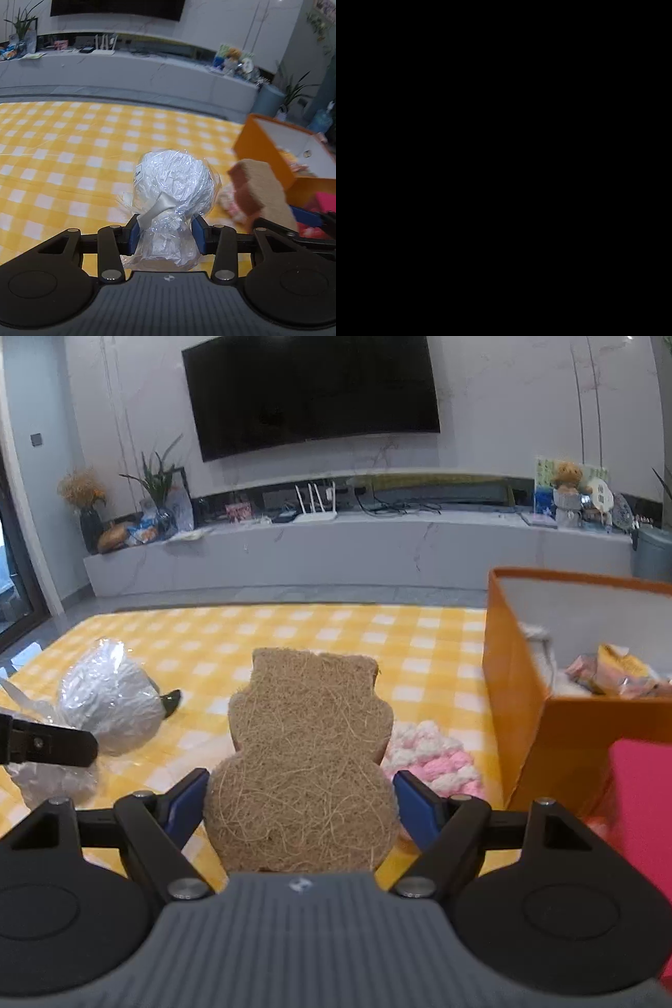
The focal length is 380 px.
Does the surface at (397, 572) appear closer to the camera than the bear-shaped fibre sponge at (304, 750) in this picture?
no
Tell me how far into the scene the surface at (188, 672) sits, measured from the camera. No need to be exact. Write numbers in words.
forty-seven centimetres
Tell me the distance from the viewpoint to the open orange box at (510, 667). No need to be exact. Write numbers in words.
twenty-seven centimetres
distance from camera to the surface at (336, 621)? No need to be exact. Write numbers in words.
fifty-three centimetres
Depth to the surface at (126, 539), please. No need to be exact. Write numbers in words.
two hundred centimetres
